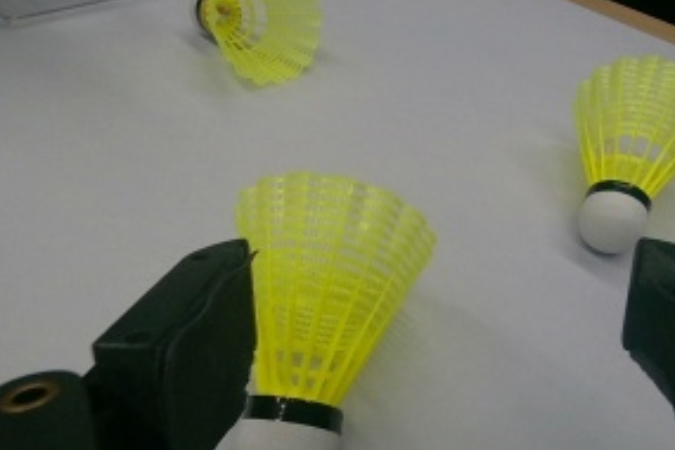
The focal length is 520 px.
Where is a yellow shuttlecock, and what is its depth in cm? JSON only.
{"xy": [647, 103], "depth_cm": 21.6}
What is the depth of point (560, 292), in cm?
20.1
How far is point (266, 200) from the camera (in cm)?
14.4
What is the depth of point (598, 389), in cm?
17.3
